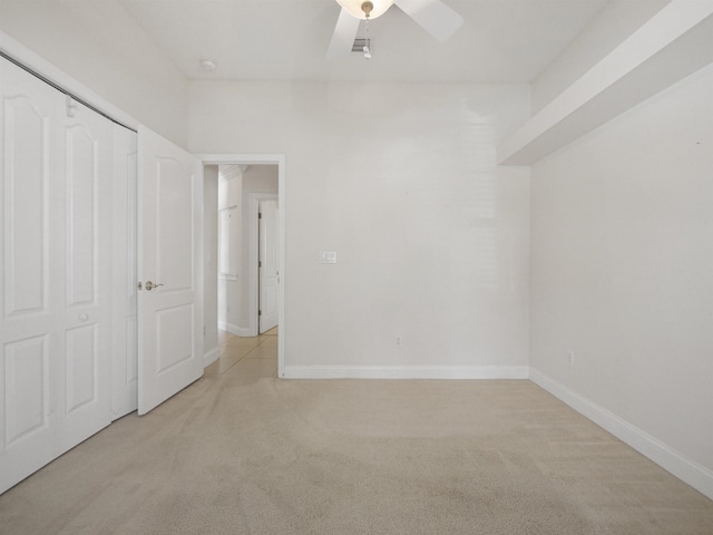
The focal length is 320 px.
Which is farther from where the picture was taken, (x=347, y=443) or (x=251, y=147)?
(x=251, y=147)

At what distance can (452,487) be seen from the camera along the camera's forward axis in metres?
1.59

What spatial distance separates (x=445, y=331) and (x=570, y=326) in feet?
3.41

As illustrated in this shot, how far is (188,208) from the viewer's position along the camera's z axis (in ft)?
9.36

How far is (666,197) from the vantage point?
179cm

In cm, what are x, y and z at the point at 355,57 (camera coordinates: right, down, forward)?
(0, -181, 273)

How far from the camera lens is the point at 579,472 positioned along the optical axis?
1723mm

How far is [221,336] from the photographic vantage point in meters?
5.08

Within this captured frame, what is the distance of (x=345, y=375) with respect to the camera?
3.10 meters

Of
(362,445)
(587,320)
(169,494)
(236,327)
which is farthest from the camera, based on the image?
(236,327)

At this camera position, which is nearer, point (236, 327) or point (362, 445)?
point (362, 445)

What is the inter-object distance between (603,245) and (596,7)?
1642mm

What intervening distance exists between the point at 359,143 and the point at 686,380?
9.44 feet

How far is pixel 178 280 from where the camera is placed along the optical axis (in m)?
2.71

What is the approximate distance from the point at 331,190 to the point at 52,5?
208 centimetres

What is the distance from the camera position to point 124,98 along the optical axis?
2.28 metres

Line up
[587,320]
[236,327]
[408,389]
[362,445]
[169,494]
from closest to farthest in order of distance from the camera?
[169,494]
[362,445]
[587,320]
[408,389]
[236,327]

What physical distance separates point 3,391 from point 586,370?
353 centimetres

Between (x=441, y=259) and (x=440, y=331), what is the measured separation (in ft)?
2.34

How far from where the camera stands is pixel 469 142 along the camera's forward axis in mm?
3119

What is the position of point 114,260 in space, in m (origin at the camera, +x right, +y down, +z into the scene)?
(-1.69, -0.05, 2.22)

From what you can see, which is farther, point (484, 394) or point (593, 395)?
point (484, 394)

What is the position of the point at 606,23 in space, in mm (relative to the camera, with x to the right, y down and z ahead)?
(1718, -1673, 2180)
